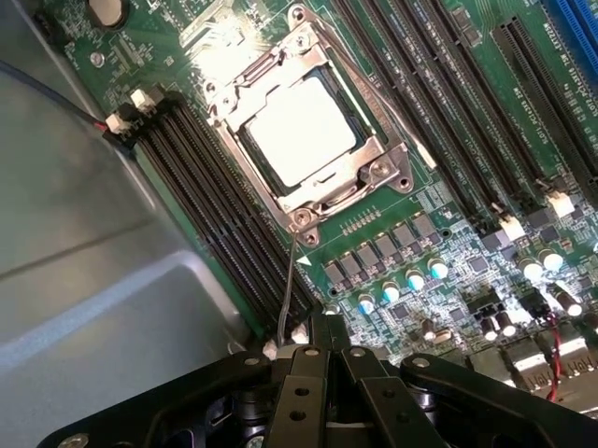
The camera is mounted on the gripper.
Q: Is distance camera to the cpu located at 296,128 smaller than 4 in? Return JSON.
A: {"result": false}
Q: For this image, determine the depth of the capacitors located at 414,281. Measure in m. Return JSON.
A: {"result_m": 0.181}
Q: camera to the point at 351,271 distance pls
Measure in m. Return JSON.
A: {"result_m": 0.190}
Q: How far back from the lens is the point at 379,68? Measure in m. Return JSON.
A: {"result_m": 0.167}
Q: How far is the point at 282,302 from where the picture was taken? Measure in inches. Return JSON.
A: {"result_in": 8.2}
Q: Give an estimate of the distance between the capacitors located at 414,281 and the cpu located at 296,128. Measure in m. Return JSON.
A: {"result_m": 0.094}
